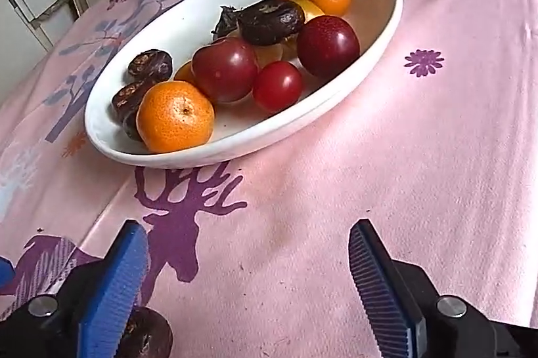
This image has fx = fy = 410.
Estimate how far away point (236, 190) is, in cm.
22.7
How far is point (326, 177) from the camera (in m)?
0.208
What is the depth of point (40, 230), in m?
0.278
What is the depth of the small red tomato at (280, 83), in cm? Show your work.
Real size: about 3.1 cm
Opposite edges: (253, 98), (300, 74)
Size in the image = sqrt((300 - 253)^2 + (98 - 74)^2) = 53 px
Distance = focal length * real size / size in the image = 410 * 3.1 / 53 = 24.0 cm
